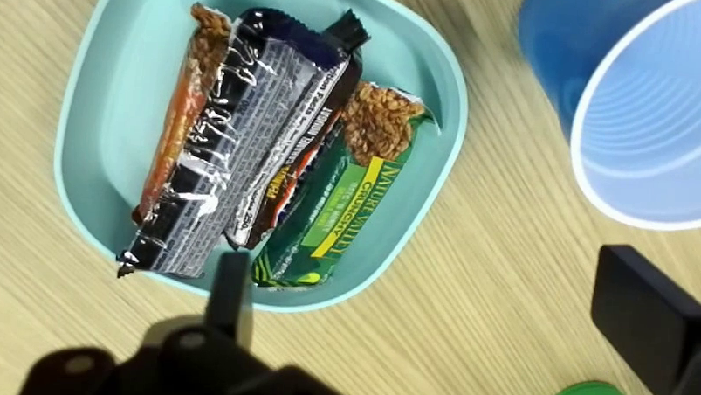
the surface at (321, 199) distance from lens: 318 mm
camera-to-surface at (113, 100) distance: 321 mm
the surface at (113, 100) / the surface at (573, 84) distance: 218 mm
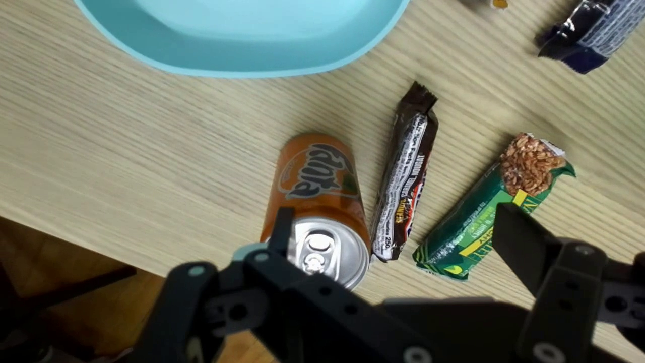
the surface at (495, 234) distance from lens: 161 mm
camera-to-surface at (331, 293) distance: 92 mm
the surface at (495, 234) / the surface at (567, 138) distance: 150 mm
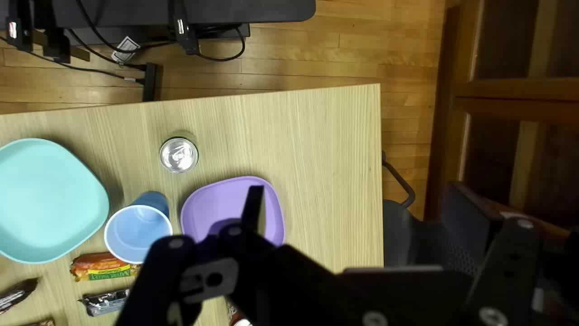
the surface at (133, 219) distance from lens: 567 mm
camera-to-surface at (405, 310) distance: 84 mm
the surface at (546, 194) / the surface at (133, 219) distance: 1356 mm
